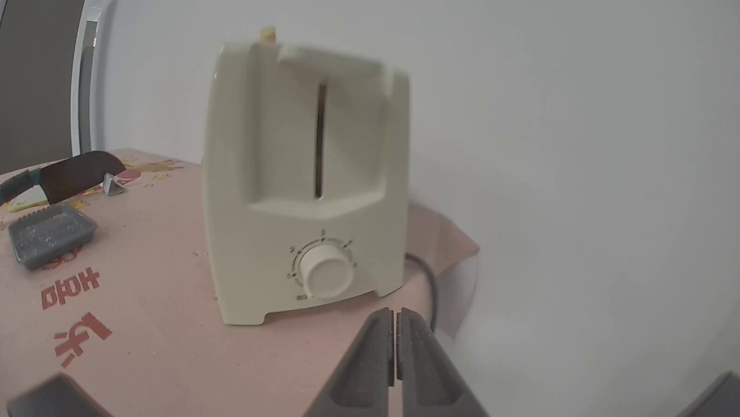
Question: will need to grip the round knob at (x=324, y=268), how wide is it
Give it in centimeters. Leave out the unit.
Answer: 2.9

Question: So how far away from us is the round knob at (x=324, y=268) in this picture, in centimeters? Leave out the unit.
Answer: 12.7

